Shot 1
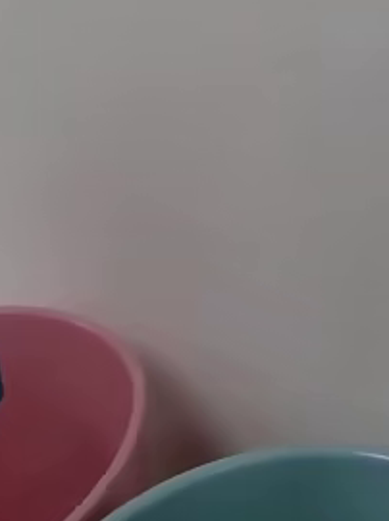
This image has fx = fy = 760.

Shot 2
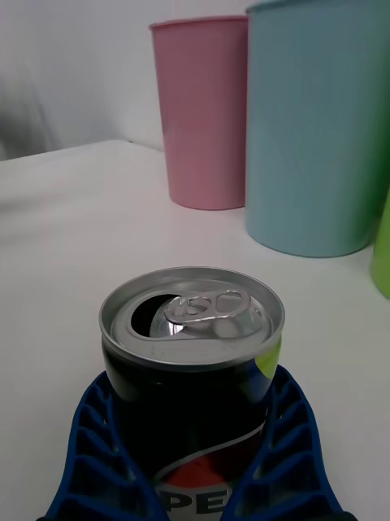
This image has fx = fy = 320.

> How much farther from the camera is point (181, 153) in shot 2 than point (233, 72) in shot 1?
7.0 inches
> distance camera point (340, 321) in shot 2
Approximately 10.0 inches
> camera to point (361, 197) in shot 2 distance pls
Approximately 11.9 inches
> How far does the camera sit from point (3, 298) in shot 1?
Approximately 15.7 inches
